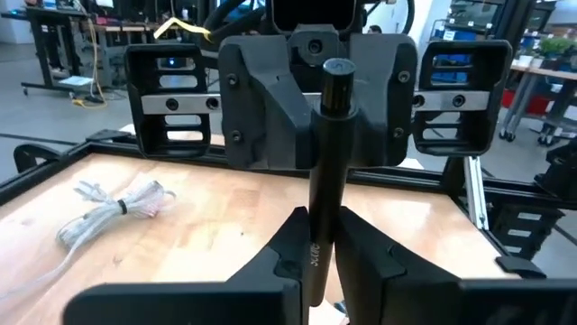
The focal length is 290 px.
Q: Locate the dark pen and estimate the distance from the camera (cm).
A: (326, 181), 8.4 centimeters
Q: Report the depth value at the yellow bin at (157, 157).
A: Not in this picture.
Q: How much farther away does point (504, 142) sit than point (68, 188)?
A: 348.9 centimeters.
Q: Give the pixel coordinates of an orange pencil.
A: No orange pencil in view.
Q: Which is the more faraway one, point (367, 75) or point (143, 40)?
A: Point (143, 40).
